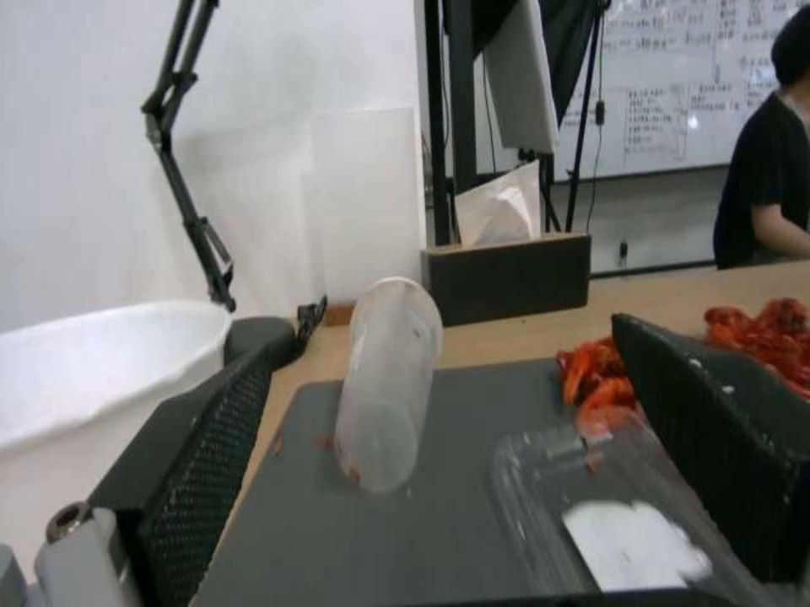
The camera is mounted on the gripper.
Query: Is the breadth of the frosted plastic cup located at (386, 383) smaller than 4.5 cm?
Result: no
